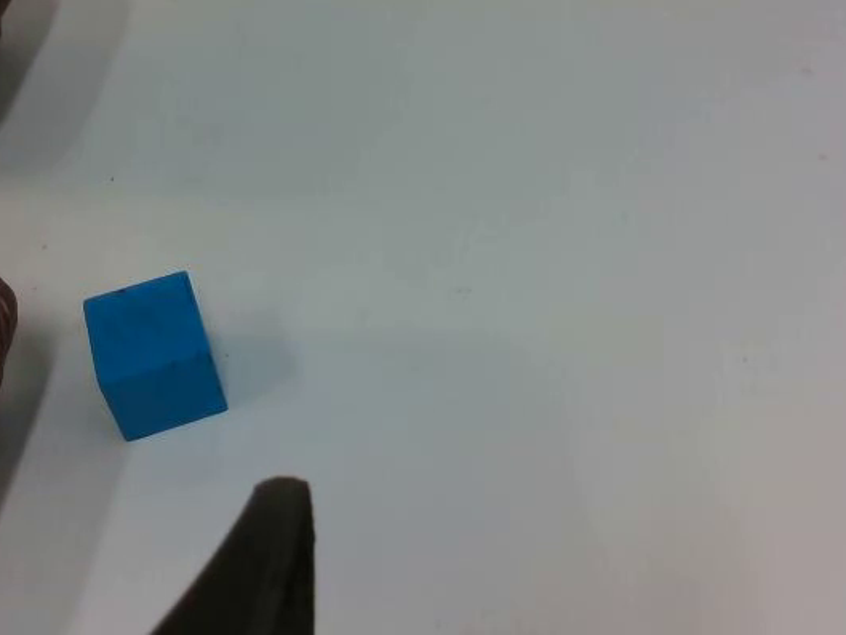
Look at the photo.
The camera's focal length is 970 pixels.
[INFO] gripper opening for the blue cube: 5 cm
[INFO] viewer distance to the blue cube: 42 cm
